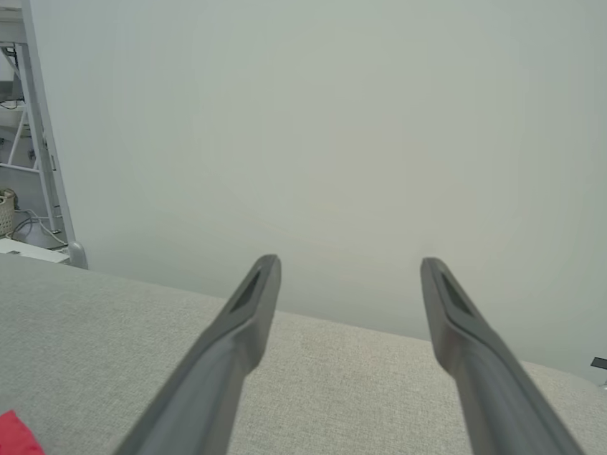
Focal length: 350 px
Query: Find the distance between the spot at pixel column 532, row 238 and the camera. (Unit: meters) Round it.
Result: It's 0.52 m away.
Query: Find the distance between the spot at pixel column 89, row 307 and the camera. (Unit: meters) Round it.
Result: It's 0.48 m away.
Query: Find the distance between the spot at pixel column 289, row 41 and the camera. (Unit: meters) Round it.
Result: It's 0.55 m away.
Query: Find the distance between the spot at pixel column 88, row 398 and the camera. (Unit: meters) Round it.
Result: It's 0.35 m away.
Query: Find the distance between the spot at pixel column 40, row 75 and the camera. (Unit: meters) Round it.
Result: It's 0.77 m away.
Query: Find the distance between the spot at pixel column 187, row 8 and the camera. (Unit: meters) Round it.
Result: It's 0.60 m away.
